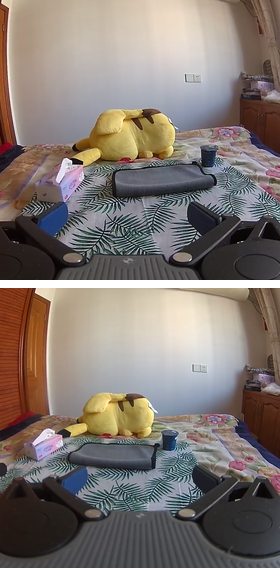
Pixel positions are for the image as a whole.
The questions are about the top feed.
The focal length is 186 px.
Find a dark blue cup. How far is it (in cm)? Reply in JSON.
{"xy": [208, 156], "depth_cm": 61.8}
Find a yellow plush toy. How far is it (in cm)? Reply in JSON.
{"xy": [132, 138], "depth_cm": 79.1}
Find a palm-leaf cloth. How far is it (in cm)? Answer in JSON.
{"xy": [122, 224], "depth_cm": 37.8}
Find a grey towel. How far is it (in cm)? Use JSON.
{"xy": [162, 181], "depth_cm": 53.5}
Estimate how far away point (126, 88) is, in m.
1.69
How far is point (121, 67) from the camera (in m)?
1.62
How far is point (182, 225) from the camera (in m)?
0.36
